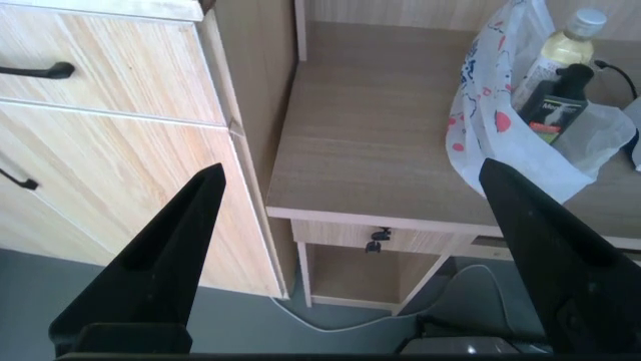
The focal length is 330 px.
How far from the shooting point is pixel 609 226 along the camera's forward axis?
449mm

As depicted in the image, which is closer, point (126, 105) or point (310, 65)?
point (126, 105)

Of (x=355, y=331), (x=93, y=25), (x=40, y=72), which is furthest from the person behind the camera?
(x=355, y=331)

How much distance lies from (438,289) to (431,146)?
0.728 metres

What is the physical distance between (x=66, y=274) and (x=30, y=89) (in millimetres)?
986

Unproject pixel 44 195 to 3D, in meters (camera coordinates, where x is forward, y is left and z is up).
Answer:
(0.636, 0.521, -0.013)

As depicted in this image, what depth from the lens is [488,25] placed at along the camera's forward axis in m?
0.542

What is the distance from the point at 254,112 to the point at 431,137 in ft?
0.916

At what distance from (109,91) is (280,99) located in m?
0.263

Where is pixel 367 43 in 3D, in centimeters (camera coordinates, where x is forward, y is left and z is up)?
(67.5, -9.9, 29.2)

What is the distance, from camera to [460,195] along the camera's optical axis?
1.550ft

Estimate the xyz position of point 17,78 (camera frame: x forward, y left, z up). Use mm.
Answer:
(381, 342, 125)

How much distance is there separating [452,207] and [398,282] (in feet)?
1.949

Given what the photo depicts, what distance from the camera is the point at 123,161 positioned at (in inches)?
19.29

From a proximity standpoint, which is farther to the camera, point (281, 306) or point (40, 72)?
point (281, 306)

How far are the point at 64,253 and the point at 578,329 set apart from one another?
4.011 ft

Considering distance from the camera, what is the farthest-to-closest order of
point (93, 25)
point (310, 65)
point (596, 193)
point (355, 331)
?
point (355, 331) > point (310, 65) > point (596, 193) > point (93, 25)

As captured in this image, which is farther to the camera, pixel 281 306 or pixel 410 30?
pixel 281 306

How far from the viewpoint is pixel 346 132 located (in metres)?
0.537

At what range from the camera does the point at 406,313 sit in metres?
1.055

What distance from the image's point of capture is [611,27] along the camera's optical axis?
2.189 ft

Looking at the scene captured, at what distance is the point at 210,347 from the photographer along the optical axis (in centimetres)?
100.8

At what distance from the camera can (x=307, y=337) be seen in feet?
3.337
